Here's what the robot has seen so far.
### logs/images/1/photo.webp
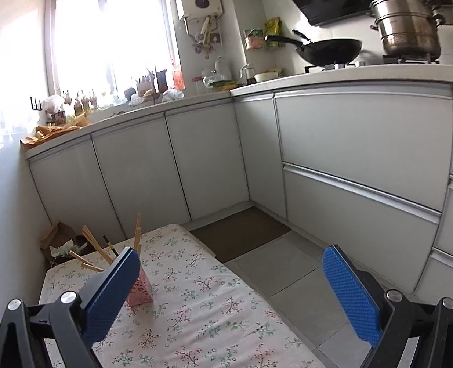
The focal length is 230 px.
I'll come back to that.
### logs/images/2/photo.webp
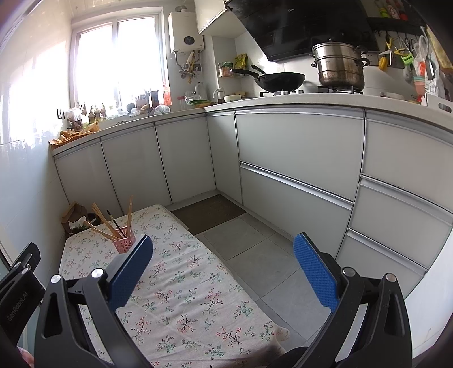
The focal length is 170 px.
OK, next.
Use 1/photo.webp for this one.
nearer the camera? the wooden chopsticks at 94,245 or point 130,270 point 130,270
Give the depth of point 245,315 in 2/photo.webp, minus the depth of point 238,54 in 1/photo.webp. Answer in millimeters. -1168 mm
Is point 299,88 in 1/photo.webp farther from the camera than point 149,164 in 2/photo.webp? no
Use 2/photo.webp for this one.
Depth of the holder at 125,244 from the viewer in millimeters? around 491 mm
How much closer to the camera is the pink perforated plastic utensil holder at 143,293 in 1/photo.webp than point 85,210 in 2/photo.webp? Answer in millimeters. 371 mm
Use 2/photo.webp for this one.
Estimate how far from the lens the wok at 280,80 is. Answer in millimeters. around 827 mm
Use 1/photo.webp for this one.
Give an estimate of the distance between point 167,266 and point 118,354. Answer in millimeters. around 312 mm
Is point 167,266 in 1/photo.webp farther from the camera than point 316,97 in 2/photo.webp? yes
